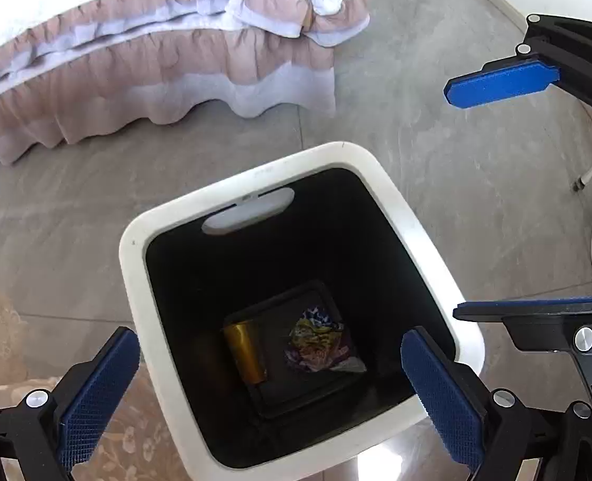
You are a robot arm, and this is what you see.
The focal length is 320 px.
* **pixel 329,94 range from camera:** 0.560 meters
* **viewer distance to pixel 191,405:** 0.174 meters
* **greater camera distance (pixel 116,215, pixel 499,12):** pixel 499,12
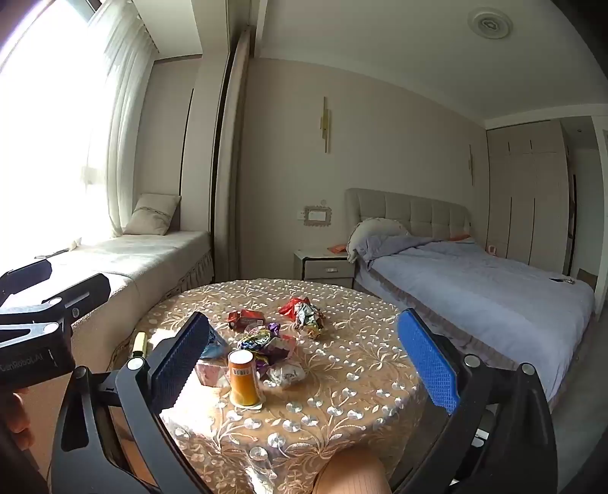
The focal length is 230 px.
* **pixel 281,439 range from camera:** 0.238 meters
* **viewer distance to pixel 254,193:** 2.104 meters
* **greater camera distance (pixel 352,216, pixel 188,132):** pixel 352,216
